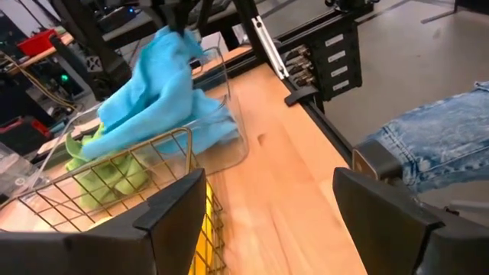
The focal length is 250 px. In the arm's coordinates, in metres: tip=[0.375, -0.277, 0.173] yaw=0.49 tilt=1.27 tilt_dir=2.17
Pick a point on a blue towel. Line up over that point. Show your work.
Blue towel: at (157, 103)
Going straight down, the gripper lands: below the image
Gap right in the image ≈ -0.159 m
Gap up in the image ≈ 0.232 m
Image right, in the arm's axes = (cos(yaw), sin(yaw)) = (cos(0.49), sin(0.49)) = (0.882, 0.471)
Image up, in the arm's axes = (-sin(yaw), cos(yaw)) = (-0.471, 0.882)
Move = gap right × image right + gap up × image up = -0.159 × (0.882, 0.471) + 0.232 × (-0.471, 0.882) = (-0.250, 0.130) m
Goal = tip + move = (0.375, -0.277) + (-0.250, 0.130) = (0.125, -0.147) m
Distance to move = √((-0.250)² + 0.130²) = 0.282 m
Already lined up (within 0.02 m)? 0.282 ≥ 0.02, so no
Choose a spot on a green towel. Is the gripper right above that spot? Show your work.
Green towel: at (105, 195)
Going straight down, the gripper lands: below the image
Gap right in the image ≈ -0.324 m
Gap up in the image ≈ 0.202 m
Image right, in the arm's axes = (cos(yaw), sin(yaw)) = (cos(0.49), sin(0.49)) = (0.882, 0.471)
Image up, in the arm's axes = (-sin(yaw), cos(yaw)) = (-0.471, 0.882)
Move = gap right × image right + gap up × image up = -0.324 × (0.882, 0.471) + 0.202 × (-0.471, 0.882) = (-0.381, 0.026) m
Goal = tip + move = (0.375, -0.277) + (-0.381, 0.026) = (-0.006, -0.251) m
Distance to move = √((-0.381)² + 0.026²) = 0.382 m
Lined up (within 0.02 m)? 0.382 ≥ 0.02, so no
